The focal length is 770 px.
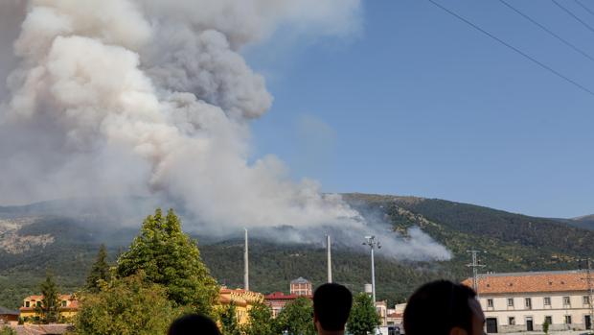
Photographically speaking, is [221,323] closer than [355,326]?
Yes

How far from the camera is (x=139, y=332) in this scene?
103 ft

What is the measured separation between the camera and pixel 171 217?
4653 centimetres

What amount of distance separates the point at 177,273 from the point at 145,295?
11525mm

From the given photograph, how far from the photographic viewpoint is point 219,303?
2062 inches

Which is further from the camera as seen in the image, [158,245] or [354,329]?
[354,329]

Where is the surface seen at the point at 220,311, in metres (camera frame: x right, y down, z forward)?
(-5.04, 9.51, 50.72)

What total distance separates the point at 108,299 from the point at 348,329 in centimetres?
3974

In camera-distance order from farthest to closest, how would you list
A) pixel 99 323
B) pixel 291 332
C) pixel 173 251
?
pixel 291 332
pixel 173 251
pixel 99 323

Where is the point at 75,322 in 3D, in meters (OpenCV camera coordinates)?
(-9.39, 6.53, 32.47)

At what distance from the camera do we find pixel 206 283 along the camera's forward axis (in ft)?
156

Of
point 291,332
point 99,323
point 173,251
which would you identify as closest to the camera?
point 99,323

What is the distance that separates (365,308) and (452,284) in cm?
6562

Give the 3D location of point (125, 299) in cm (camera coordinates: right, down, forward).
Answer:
(-719, 549, 3206)

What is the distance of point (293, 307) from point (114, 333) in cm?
3424

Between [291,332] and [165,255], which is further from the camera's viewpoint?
[291,332]

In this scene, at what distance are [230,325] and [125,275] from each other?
947 centimetres

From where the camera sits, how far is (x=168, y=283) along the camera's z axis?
43875mm

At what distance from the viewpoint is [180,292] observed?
141ft

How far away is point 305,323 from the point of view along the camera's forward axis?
64062 millimetres

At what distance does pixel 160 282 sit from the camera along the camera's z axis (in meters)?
43.9

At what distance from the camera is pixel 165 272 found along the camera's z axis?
143ft

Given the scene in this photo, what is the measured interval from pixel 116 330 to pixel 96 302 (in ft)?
4.98
